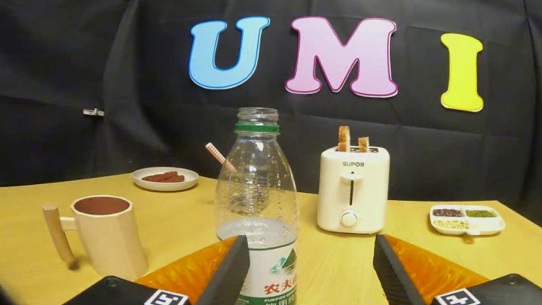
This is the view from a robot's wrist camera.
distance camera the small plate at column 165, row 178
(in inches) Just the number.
27.7
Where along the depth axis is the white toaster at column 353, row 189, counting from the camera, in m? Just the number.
0.412
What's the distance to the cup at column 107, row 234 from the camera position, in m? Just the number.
0.234
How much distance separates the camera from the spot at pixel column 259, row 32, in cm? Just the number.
84.2
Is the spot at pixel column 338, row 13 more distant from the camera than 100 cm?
No
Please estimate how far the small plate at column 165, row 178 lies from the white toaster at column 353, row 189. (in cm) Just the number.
52.9
